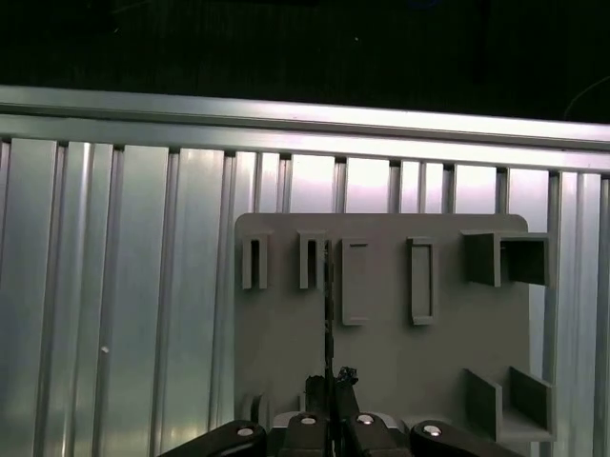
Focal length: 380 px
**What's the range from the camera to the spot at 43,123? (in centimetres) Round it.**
26

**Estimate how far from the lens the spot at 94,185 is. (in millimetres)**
264

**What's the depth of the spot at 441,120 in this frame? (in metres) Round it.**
0.27

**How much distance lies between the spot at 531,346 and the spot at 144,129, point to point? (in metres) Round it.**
0.32

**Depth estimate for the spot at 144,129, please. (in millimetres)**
266

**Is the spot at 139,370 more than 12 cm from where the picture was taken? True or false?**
true

